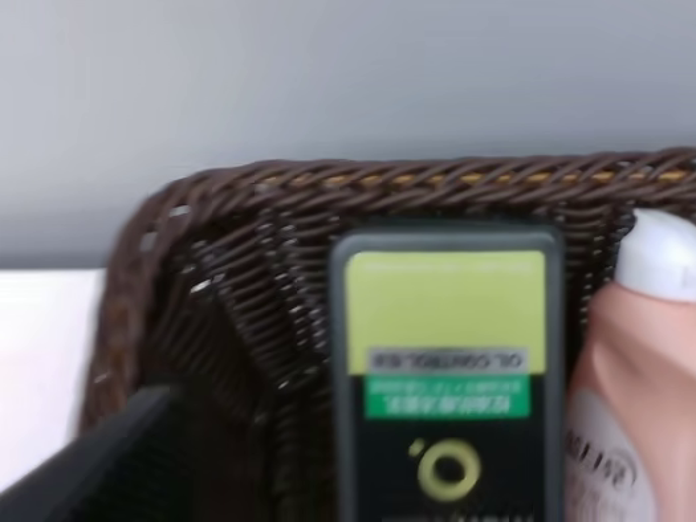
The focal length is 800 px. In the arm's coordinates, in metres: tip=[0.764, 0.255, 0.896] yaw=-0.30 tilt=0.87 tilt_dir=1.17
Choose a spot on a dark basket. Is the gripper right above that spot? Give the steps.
Dark basket: pixel (214, 306)
Going straight down, the gripper lands at: (396, 501)
Offset right in the picture ≈ -0.058 m
Offset up in the picture ≈ 0.059 m
Picture right, in the arm's axes = (cos(yaw), sin(yaw)) = (cos(-0.30), sin(-0.30)) = (0.955, -0.296)
Picture up, in the arm's axes = (-sin(yaw), cos(yaw)) = (0.296, 0.955)
Move = offset right * picture right + offset up * picture up = -0.058 * (0.955, -0.296) + 0.059 * (0.296, 0.955) = (-0.038, 0.074) m
New position = tip + move = (0.764, 0.255) + (-0.038, 0.074) = (0.726, 0.329) m
Length of the move = sqrt((-0.038)^2 + 0.074^2) = 0.083 m
Lined up (within 0.02 m)? 0.083 >= 0.02, so no
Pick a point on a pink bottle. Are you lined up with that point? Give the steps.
Pink bottle: pixel (660, 346)
Going straight down, the gripper lands at: (396, 501)
Offset right in the picture ≈ 0.071 m
Offset up in the picture ≈ 0.037 m
Picture right, in the arm's axes = (cos(yaw), sin(yaw)) = (cos(-0.30), sin(-0.30)) = (0.955, -0.296)
Picture up, in the arm's axes = (-sin(yaw), cos(yaw)) = (0.296, 0.955)
Move = offset right * picture right + offset up * picture up = 0.071 * (0.955, -0.296) + 0.037 * (0.296, 0.955) = (0.079, 0.014) m
New position = tip + move = (0.764, 0.255) + (0.079, 0.014) = (0.843, 0.269) m
Length of the move = sqrt(0.079^2 + 0.014^2) = 0.080 m
Lined up (within 0.02 m)? 0.080 >= 0.02, so no
